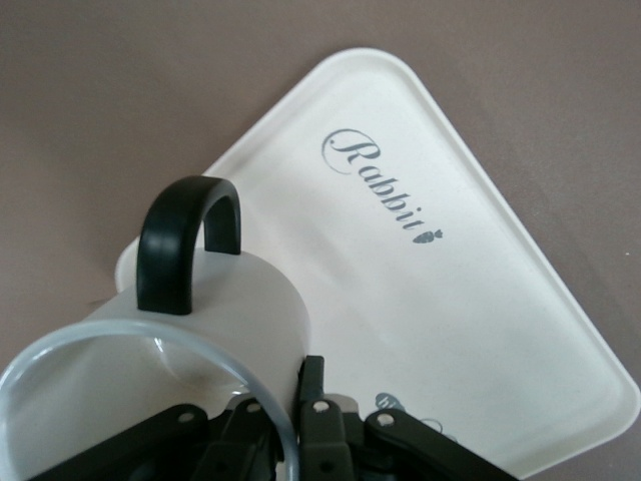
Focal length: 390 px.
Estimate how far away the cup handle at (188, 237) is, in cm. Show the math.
True size ≈ 4.3 cm
Edge pixels: (188, 176), (188, 313)
Apparent size = 313 - 176 = 137 px
Depth = focal length * true size / apparent size = 390 * 4.3 / 137 = 12.2 cm
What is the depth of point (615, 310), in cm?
24.1
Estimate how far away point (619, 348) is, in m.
0.250
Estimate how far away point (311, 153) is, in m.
0.216
